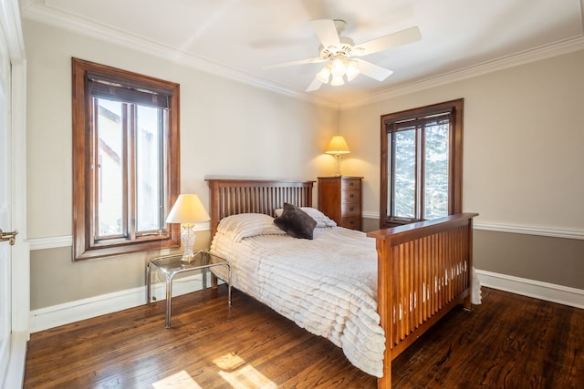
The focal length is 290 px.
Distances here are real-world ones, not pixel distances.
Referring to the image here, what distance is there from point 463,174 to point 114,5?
3.95 metres

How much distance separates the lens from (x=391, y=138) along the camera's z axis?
4.27 metres

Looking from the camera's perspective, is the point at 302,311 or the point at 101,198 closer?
the point at 302,311

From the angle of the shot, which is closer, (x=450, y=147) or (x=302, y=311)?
(x=302, y=311)

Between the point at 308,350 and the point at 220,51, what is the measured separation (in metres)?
2.92

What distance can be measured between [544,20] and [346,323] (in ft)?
9.81

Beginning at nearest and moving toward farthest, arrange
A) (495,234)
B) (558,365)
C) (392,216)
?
(558,365)
(495,234)
(392,216)

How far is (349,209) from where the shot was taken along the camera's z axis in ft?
14.3

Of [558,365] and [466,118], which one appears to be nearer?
[558,365]

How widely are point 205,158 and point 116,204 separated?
102 cm

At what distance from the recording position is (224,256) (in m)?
3.00

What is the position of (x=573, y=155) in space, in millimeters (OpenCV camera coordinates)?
(2773, -386, 2840)

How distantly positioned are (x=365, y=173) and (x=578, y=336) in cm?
295

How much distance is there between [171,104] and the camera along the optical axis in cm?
301

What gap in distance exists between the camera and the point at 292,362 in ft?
6.37

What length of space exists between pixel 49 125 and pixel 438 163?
165 inches

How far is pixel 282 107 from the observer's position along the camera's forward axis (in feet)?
13.4

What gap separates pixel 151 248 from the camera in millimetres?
2916

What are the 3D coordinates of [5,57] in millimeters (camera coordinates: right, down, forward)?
(-1801, -859, 1810)

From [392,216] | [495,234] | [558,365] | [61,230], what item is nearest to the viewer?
[558,365]

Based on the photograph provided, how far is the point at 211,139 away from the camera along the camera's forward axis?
334 centimetres

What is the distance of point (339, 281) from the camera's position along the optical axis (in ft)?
6.13

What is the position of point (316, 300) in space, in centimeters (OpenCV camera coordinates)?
(16, 71, 194)
